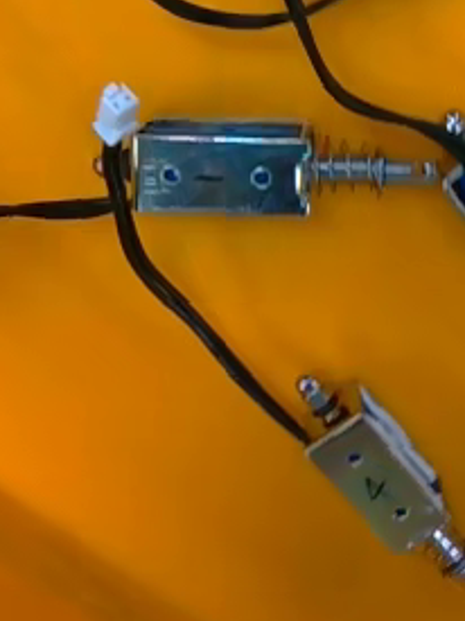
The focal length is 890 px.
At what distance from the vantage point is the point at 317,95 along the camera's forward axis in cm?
15.7

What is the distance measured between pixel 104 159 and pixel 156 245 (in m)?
0.02

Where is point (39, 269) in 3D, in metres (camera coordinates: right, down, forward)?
(-0.037, -0.008, 0.175)

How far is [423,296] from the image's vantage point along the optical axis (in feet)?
0.55

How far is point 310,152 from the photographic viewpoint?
0.15m

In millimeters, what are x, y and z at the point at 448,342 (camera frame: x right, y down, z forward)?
(42, 6, 170)

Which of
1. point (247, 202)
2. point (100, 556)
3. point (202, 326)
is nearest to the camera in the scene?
point (247, 202)

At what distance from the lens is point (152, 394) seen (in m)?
0.18

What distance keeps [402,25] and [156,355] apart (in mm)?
78

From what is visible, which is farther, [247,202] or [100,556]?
[100,556]

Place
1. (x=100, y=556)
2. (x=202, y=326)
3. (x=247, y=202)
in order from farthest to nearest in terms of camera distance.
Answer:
1. (x=100, y=556)
2. (x=202, y=326)
3. (x=247, y=202)

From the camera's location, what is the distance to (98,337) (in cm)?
17.8

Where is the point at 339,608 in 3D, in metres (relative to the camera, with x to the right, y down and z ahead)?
(0.024, 0.065, 0.195)

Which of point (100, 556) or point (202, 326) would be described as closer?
point (202, 326)

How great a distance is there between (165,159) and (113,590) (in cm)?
9.8

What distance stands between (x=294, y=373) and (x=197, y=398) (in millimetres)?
20

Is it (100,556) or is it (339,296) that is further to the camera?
(100,556)

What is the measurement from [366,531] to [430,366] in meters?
0.04

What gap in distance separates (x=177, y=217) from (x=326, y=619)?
0.10 meters

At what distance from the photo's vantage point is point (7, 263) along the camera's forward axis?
0.17 m

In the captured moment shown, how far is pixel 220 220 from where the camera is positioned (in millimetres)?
167

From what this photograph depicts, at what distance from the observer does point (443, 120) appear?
15.0 cm

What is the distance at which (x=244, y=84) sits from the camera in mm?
158
